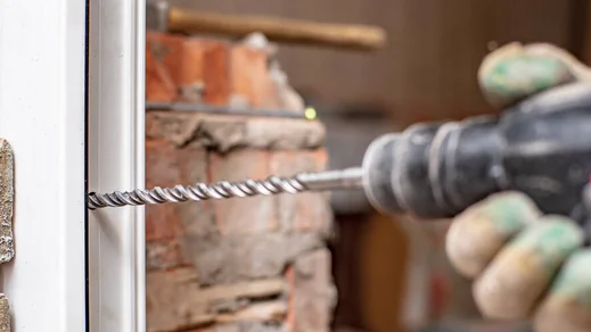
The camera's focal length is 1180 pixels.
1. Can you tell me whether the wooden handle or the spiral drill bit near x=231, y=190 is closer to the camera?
The spiral drill bit.
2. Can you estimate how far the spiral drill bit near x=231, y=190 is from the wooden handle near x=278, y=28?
0.329 m.
